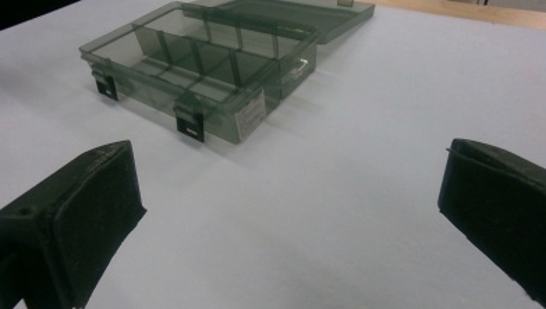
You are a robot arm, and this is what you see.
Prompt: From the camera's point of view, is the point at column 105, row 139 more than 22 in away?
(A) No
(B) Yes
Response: (A)

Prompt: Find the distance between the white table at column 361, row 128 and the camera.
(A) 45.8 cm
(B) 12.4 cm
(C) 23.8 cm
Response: (C)

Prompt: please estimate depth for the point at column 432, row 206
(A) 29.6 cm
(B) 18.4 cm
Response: (B)

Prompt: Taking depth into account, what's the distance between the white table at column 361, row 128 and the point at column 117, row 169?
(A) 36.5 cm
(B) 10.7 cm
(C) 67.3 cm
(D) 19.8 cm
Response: (D)

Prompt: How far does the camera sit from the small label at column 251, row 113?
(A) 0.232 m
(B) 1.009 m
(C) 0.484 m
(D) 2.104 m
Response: (A)

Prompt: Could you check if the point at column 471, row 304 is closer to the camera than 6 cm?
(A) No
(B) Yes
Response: (A)

